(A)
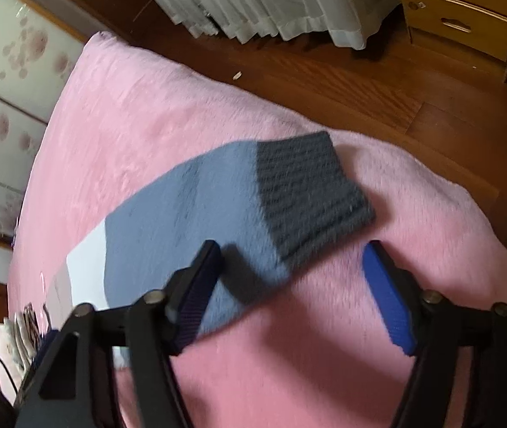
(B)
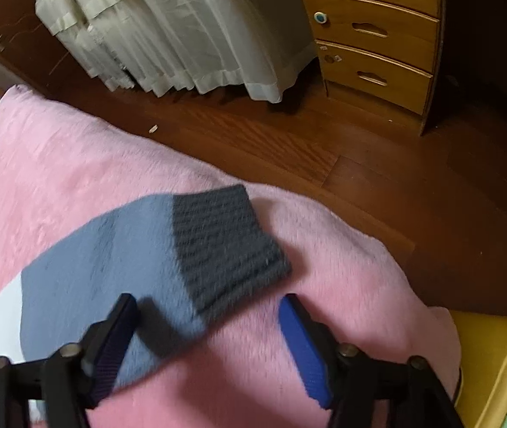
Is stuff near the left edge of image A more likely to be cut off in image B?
yes
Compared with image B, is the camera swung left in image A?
yes
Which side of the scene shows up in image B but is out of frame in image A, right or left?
right
